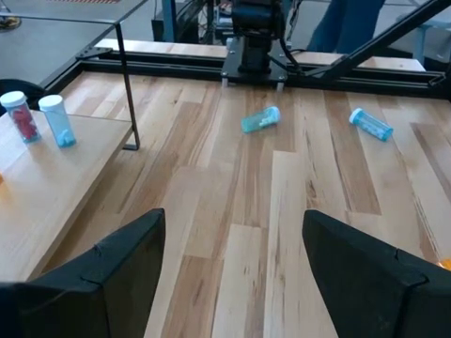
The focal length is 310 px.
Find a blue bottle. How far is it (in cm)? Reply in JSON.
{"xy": [362, 118], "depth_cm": 48.0}
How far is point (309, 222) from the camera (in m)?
0.101
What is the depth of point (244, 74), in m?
0.585
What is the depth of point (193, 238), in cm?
33.5
